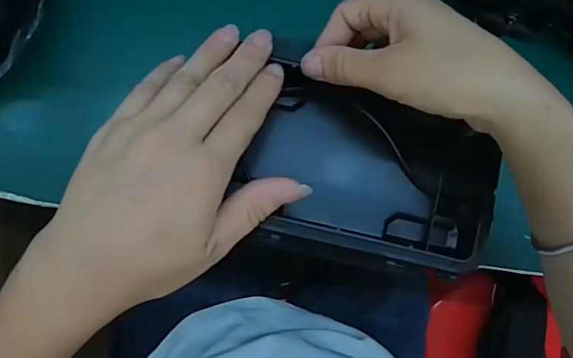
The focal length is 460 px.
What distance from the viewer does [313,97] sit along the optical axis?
0.29m

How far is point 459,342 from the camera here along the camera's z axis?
2.037ft

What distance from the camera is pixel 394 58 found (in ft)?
0.70

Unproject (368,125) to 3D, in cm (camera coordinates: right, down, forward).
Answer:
(5.1, -3.3, 28.0)

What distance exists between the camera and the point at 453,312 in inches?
24.68

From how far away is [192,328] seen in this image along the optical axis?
1.411ft

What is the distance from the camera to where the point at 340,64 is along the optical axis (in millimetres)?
234

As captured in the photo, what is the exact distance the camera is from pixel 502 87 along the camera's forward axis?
0.616ft

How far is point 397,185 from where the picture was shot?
27.8cm

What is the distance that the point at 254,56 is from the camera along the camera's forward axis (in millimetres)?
243

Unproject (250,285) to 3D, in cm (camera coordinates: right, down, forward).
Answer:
(-3.9, 11.4, 48.2)
